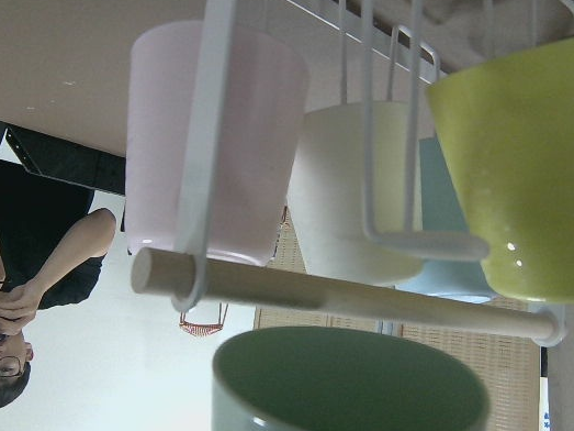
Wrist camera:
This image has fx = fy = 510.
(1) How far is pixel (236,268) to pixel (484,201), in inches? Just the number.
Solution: 3.4
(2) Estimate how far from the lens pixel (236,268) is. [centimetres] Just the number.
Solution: 15.4
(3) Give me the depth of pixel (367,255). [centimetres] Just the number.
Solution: 22.4
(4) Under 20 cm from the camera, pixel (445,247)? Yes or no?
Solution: yes
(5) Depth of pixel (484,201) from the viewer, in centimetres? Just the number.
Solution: 17.3
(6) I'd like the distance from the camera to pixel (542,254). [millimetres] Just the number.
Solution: 161
